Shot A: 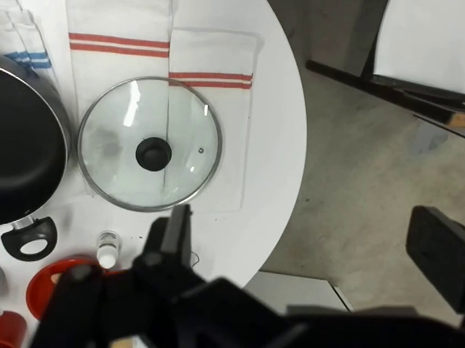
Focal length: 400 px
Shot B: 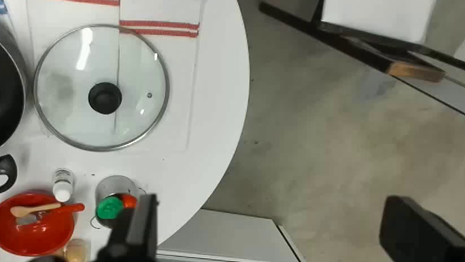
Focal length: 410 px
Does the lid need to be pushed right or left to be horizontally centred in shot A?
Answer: Right.
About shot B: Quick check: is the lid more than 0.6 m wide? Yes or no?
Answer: No.
